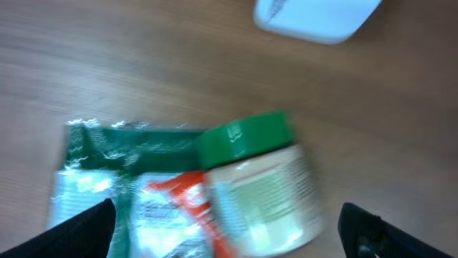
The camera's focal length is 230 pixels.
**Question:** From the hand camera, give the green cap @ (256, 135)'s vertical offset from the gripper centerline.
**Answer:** up: 5 mm

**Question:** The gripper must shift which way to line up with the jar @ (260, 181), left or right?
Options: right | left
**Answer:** right

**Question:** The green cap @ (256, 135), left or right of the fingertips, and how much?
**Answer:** right: 19 mm

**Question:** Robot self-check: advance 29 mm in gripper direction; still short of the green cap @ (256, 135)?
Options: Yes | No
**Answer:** Yes

